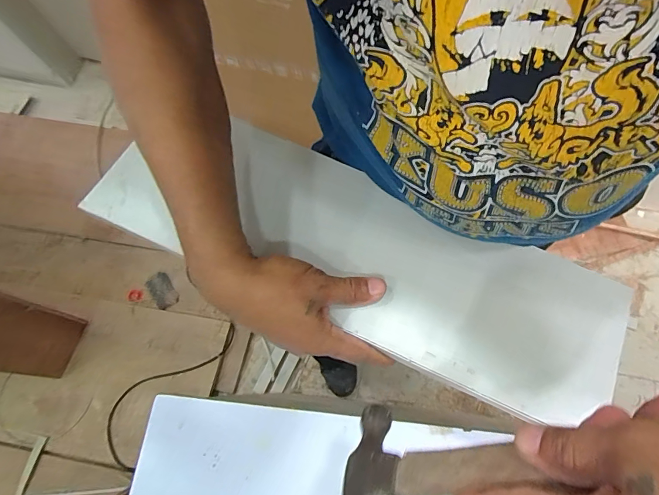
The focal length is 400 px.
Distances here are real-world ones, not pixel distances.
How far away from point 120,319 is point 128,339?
0.245 feet

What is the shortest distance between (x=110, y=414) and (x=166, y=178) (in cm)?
118.9

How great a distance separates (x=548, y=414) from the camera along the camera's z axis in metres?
0.313

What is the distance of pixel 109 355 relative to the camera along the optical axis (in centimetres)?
132.0

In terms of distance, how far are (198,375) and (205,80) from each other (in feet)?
3.634

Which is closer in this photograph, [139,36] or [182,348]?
[139,36]

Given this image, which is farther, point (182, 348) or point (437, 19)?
point (182, 348)

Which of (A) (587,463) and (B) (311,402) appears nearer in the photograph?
(A) (587,463)

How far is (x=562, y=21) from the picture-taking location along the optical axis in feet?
0.571

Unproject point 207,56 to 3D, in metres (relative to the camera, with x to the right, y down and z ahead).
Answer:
(-0.094, -0.149, 0.328)

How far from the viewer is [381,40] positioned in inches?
8.07

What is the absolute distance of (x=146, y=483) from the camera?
0.458 m

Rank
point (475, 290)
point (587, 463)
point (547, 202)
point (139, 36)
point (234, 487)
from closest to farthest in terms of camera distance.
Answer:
point (587, 463) < point (547, 202) < point (139, 36) < point (475, 290) < point (234, 487)

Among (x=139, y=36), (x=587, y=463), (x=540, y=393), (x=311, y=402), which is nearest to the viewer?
(x=587, y=463)

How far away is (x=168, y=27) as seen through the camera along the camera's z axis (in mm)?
296

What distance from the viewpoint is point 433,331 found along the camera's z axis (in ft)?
1.129

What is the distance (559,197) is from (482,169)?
5.7 cm

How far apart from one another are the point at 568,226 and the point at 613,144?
0.087m

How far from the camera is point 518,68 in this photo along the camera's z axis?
0.190 meters

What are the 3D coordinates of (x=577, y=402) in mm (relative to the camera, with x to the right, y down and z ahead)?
(205, 128, 313)

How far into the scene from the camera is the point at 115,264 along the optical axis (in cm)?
148.3

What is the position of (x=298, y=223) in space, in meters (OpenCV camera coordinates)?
(-0.027, -0.022, 0.384)

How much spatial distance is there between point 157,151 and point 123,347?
1.204 metres
